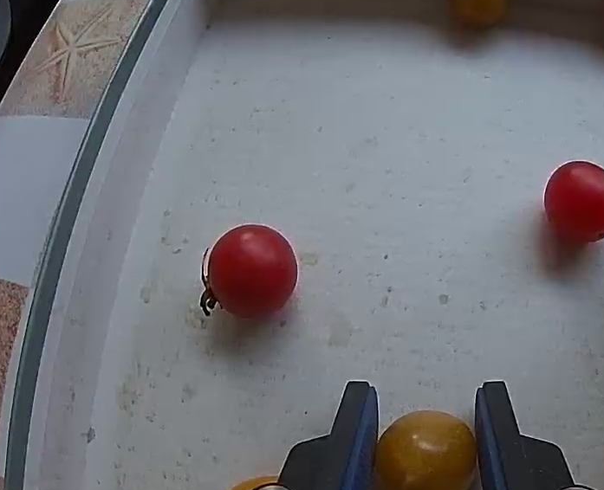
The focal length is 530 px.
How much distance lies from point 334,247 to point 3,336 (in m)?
0.119

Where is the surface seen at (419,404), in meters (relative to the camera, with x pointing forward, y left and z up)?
(0.126, -0.028, -0.040)

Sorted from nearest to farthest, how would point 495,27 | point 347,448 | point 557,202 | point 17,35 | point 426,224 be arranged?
point 347,448 → point 557,202 → point 426,224 → point 495,27 → point 17,35

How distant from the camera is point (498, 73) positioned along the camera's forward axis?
15.7cm

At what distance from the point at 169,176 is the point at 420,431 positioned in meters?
0.109

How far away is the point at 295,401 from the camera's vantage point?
0.133 m

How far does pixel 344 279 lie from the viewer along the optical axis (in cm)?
14.2

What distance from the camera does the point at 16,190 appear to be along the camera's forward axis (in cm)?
18.3

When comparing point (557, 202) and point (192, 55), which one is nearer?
point (557, 202)

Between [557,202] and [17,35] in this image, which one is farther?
[17,35]

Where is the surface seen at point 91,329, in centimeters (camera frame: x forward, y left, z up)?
(14.5, 6.2, -2.3)

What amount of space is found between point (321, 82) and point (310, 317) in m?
0.076

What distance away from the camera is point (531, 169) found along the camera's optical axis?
0.469 feet

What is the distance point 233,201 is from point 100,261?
0.143 ft

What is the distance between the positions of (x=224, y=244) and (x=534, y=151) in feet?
0.301

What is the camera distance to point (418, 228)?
14.3 cm

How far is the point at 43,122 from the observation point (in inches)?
7.55

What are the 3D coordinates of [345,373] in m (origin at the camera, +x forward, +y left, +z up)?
(0.133, -0.010, -0.033)

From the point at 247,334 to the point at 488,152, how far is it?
0.086 meters

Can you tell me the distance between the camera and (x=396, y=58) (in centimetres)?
16.6

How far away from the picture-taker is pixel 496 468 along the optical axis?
84 millimetres

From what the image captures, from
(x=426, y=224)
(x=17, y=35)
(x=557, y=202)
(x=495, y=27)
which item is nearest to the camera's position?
(x=557, y=202)

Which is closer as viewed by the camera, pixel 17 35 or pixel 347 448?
pixel 347 448
